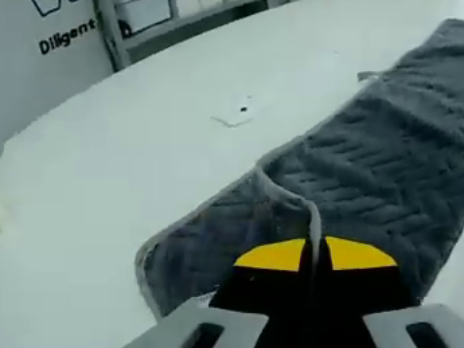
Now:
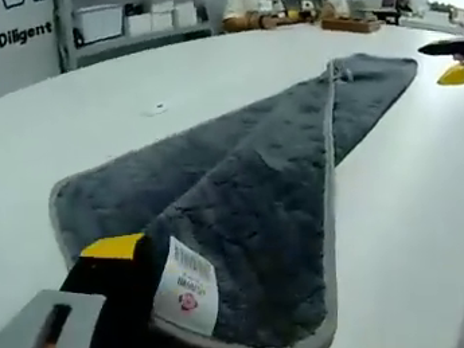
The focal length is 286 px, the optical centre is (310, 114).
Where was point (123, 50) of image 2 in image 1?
[177, 35]
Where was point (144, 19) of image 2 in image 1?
out of view
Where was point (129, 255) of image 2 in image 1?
on the gripper
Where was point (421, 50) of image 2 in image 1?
out of view
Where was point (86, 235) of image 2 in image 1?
hidden
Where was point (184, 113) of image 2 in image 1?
[279, 116]
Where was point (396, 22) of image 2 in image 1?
out of view
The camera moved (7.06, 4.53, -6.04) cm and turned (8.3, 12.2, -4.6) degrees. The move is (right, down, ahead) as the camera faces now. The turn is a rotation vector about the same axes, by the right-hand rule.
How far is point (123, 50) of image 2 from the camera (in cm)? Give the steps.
In image 1: (177, 35)
Lens distortion: too large to triangulate
Depth by eye ~ 217.1 cm
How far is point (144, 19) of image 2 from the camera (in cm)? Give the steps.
In image 1: out of view, so can't triangulate
Depth by eye ~ 203.0 cm
